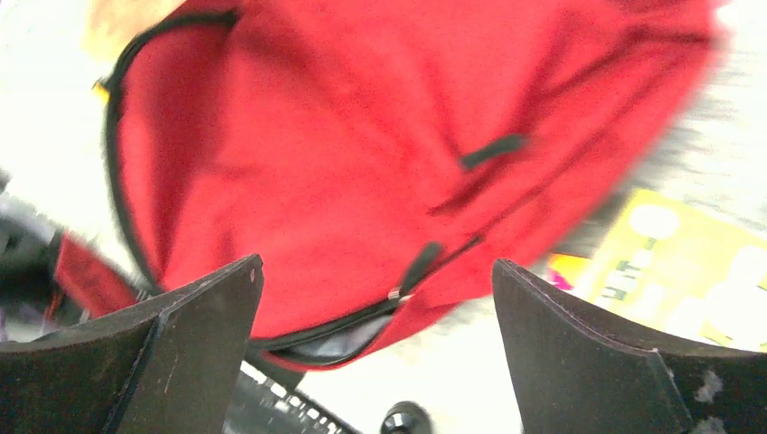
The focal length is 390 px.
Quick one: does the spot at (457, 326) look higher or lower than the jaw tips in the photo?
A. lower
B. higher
A
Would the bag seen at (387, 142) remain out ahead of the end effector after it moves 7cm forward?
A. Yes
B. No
A
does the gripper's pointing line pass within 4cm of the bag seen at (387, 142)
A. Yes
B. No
B
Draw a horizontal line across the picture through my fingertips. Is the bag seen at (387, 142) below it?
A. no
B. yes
A
